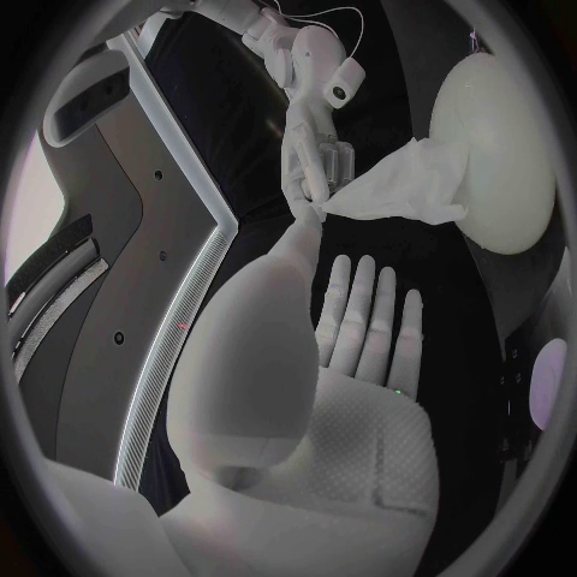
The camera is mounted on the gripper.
Measured from the camera, the point at <208, 227> is 140.8 centimetres away.
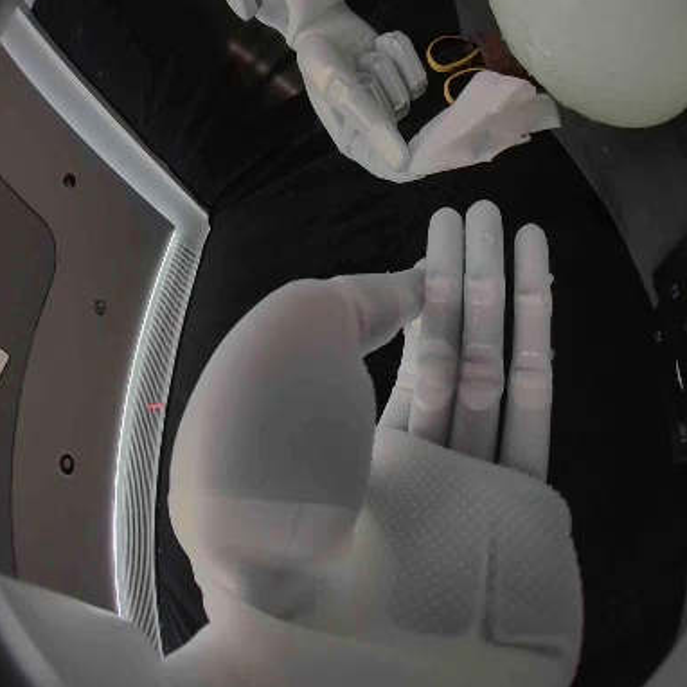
Measured from the camera, the point at <259, 121> is 98.7 centimetres away.
